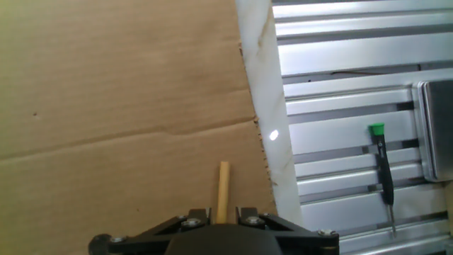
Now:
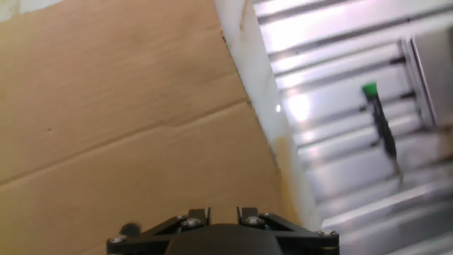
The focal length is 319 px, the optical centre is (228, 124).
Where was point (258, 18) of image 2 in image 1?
[277, 38]
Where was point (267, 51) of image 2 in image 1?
[281, 72]
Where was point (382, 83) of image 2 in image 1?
[388, 126]
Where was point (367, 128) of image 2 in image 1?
[367, 170]
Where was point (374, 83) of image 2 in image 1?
[382, 125]
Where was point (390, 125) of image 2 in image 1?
[391, 171]
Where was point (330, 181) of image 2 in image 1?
[323, 220]
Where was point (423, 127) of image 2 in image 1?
[423, 179]
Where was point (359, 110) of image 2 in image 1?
[362, 149]
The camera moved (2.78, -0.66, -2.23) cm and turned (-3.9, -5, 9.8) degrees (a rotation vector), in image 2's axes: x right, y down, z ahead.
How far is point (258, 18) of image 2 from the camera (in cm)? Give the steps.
In image 1: (277, 38)
Lens distortion: small
Without the rotation = (277, 38) rotated by (3.9, 5, -9.8) degrees = (289, 3)
Disparity in x = 289 - 258 = 31 px
Pixels from centre = 289 - 228 = 61 px
Depth = (focal length * move right - pixels from centre * move ahead) / disparity = (319 * 2.78 - 61 * (-2.23)) / 31 = (886.82 - (-136.03)) / 31 = 1022.85 / 31 = 33.0 cm
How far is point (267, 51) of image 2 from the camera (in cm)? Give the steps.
In image 1: (281, 72)
Lens distortion: small
Without the rotation = (281, 72) rotated by (3.9, 5, -9.8) degrees = (299, 37)
Disparity in x = 299 - 267 = 32 px
Pixels from centre = 299 - 228 = 71 px
Depth = (focal length * move right - pixels from centre * move ahead) / disparity = (319 * 2.78 - 71 * (-2.23)) / 32 = (886.82 - (-158.33)) / 32 = 1045.15 / 32 = 32.7 cm
